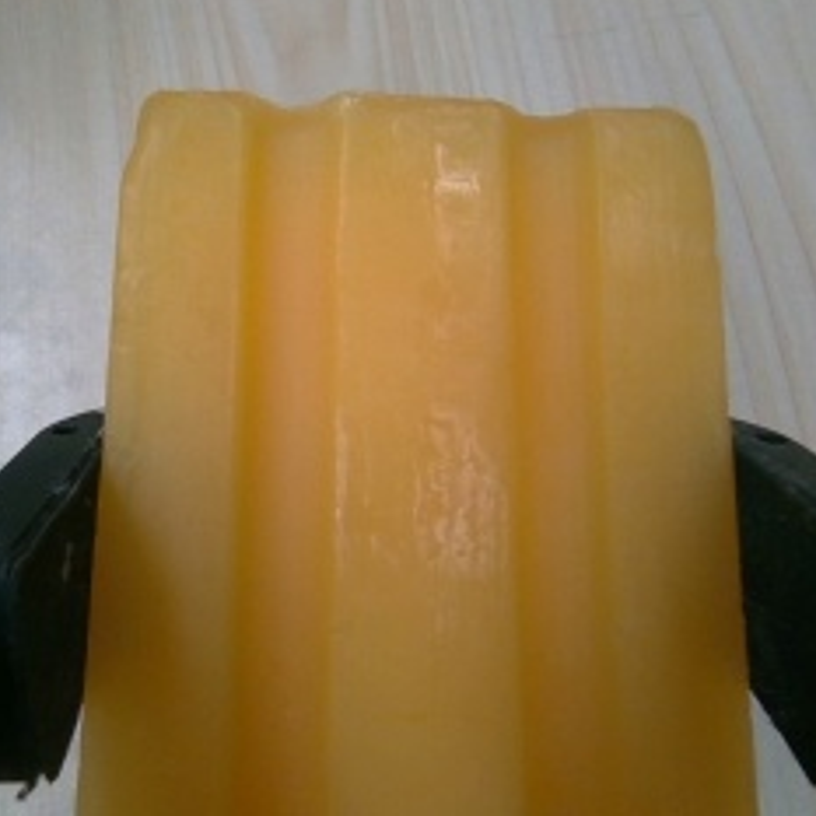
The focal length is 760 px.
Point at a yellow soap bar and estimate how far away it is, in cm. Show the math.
Pixel: (418, 590)
Edge pixels: (106, 455), (730, 455)
Apparent span = 730 - 106 = 624 px
Actual span ~ 6.5 cm
Depth = focal length * actual span / apparent span = 760 * 6.5 / 624 = 7.9 cm
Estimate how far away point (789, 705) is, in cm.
7.3
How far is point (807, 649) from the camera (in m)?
0.070
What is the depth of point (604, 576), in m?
0.076
